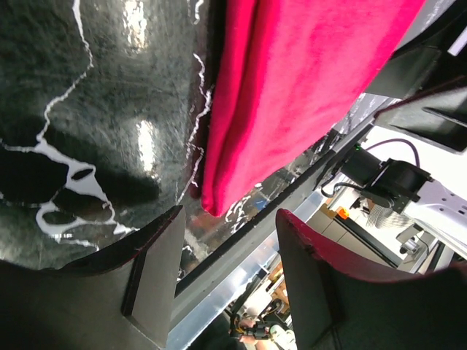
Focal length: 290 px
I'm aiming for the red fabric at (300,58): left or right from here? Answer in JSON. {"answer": "right"}
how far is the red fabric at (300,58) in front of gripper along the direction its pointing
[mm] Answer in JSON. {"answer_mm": 48}
